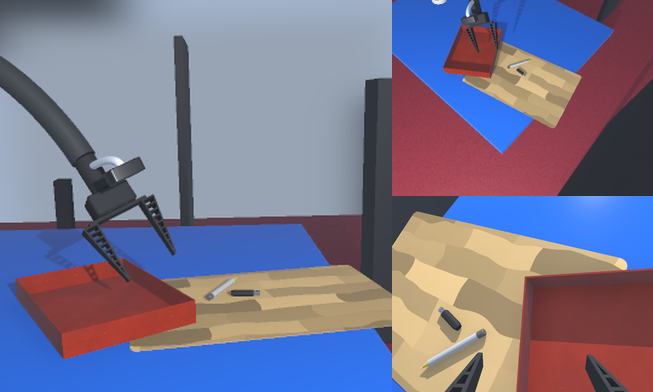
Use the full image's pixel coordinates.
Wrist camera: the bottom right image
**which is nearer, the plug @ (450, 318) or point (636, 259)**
point (636, 259)

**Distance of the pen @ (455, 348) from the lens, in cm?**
25

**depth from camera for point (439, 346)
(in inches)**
11

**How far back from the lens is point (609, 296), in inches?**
8

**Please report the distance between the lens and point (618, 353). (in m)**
0.19

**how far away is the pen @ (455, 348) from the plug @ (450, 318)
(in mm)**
47

